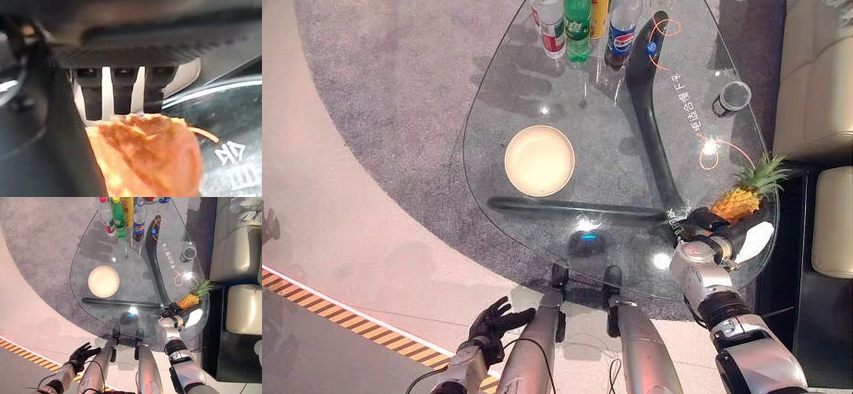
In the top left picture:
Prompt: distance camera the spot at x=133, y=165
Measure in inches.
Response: Around 4.5 in

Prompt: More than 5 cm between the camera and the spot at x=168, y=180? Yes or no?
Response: Yes

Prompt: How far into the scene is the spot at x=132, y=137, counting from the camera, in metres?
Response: Around 0.122 m

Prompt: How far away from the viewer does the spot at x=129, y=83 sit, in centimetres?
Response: Around 12.8 cm

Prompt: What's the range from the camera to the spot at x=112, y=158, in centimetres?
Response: Around 11.8 cm

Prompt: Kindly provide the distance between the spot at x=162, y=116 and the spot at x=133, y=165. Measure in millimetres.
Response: Around 30 mm

